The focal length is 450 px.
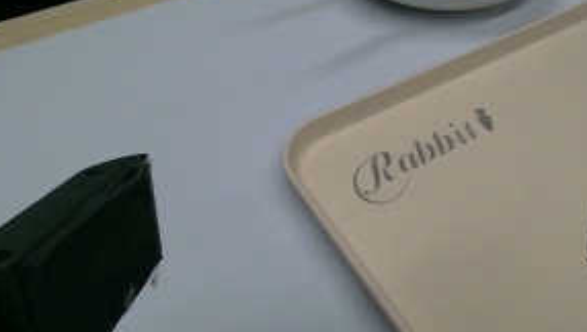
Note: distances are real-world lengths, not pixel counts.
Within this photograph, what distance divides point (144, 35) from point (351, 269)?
26.4 cm

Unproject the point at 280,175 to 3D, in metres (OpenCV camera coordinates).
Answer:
(-0.007, 0.005, 0.251)

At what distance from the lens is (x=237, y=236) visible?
0.743 feet

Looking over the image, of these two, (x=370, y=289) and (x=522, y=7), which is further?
(x=522, y=7)

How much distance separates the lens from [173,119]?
0.29 metres

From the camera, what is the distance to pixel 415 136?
10.10 inches

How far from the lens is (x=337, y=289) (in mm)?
200

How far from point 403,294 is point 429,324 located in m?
0.02

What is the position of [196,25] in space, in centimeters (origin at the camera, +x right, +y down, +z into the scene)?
(-7.8, -11.4, 37.1)

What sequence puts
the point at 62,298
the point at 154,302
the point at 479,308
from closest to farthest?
the point at 62,298 → the point at 479,308 → the point at 154,302

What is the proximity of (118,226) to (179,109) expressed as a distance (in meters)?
0.23

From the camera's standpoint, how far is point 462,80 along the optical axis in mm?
286

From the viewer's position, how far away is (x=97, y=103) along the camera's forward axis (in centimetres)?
31.2

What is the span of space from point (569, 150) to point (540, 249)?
7.3cm

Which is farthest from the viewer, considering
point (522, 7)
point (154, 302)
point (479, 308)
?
point (522, 7)

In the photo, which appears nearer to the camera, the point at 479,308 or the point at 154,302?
the point at 479,308

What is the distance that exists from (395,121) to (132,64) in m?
0.20

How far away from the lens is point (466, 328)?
7.01 inches

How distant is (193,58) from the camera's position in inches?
13.33

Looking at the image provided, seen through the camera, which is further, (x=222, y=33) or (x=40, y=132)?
(x=222, y=33)

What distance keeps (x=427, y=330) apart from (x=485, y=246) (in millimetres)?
52

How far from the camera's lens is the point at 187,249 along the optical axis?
22.5cm

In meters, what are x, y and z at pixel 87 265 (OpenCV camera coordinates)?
(-0.032, 0.016, 0.074)
